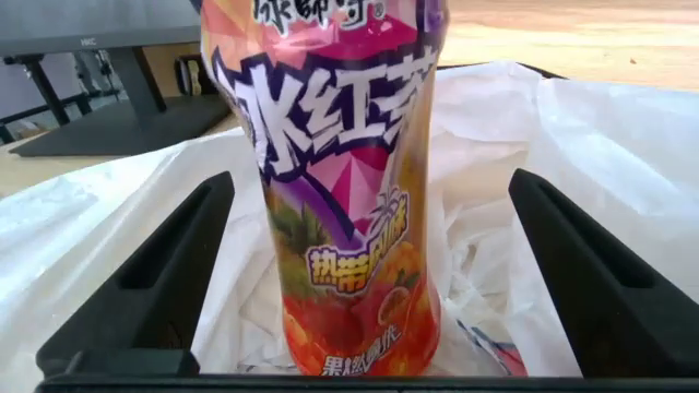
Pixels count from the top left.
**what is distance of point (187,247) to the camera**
0.085 m

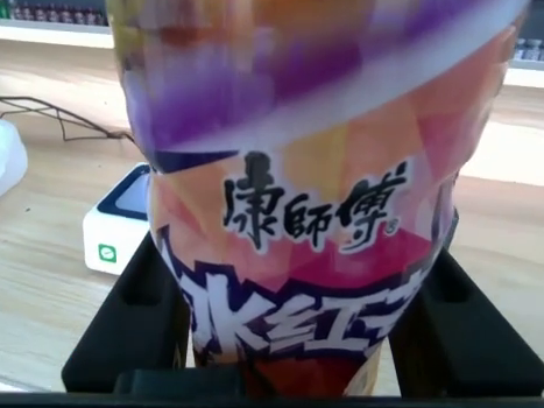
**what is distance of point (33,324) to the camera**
0.288 m

